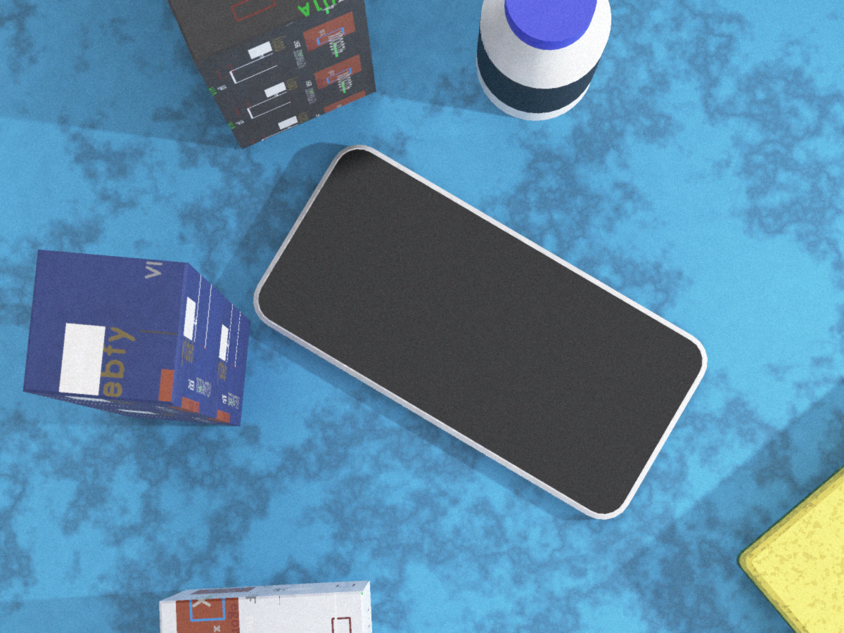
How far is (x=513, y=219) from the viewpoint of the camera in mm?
741

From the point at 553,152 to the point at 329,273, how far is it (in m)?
0.096

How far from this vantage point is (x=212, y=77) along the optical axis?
617 mm

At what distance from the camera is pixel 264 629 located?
0.652 meters

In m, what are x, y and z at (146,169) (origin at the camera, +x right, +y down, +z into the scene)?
(-0.104, -0.055, 0.743)

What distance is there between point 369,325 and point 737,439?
0.143 metres

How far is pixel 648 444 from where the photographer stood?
28.55 inches

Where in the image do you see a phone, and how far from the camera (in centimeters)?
(480, 331), 72.9 centimeters

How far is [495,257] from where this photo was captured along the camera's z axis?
2.399ft

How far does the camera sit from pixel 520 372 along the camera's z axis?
2.387 ft

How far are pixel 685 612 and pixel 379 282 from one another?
0.166 meters

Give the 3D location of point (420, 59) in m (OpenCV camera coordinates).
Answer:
(0.000, -0.097, 0.746)

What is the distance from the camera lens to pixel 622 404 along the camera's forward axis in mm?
726

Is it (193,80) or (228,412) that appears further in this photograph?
(193,80)

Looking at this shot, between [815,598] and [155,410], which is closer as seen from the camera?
[155,410]

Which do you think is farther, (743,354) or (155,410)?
(743,354)

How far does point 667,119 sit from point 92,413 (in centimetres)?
24.2

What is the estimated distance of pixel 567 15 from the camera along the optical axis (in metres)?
0.645
